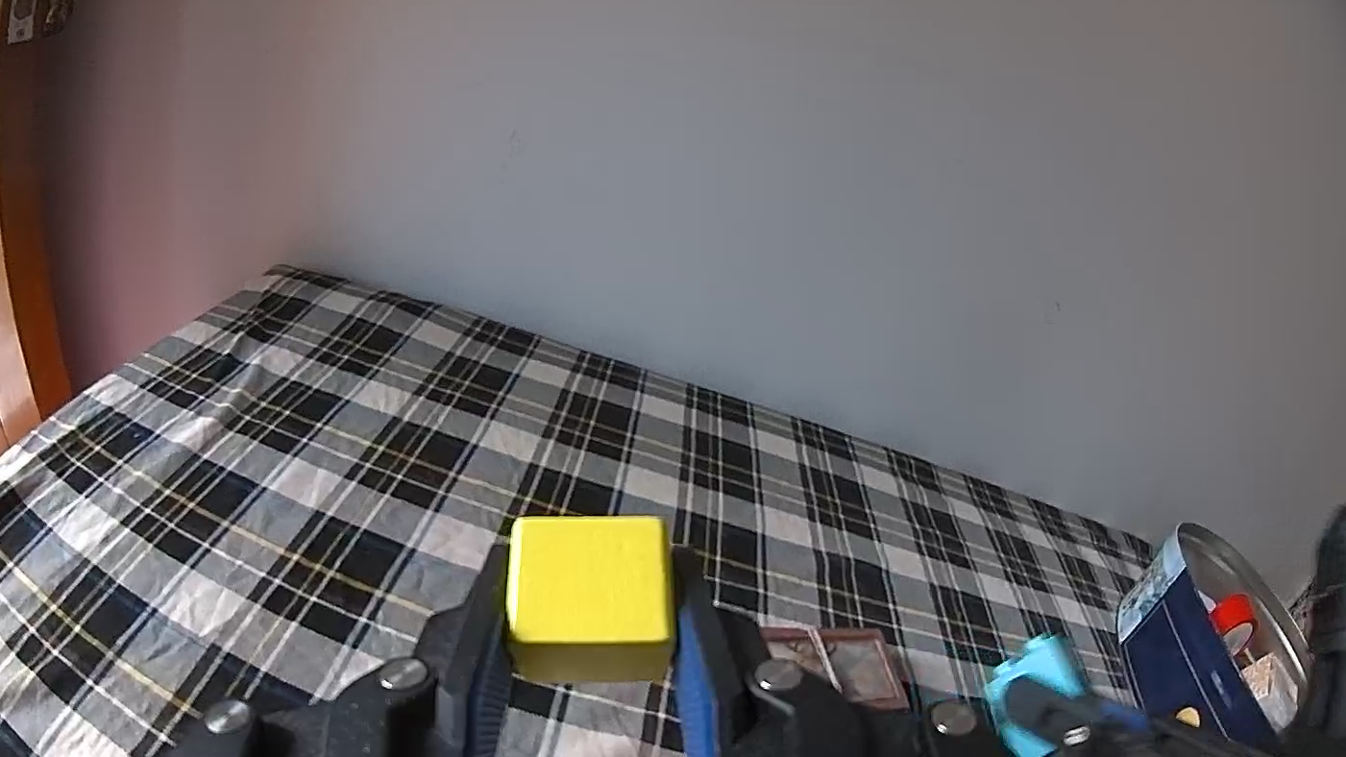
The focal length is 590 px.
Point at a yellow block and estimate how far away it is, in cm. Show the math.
Position in the image: (589, 585)
Edges: (506, 599), (673, 599)
Span in the image = 673 - 506 = 167 px
Physical span: about 2.9 cm
Depth = focal length * physical span / span in the image = 590 * 2.9 / 167 = 10.2 cm
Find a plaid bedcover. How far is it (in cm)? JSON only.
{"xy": [253, 512], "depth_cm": 19.6}
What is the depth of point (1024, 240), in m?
0.279
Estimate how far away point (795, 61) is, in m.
0.264
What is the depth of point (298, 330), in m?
0.307
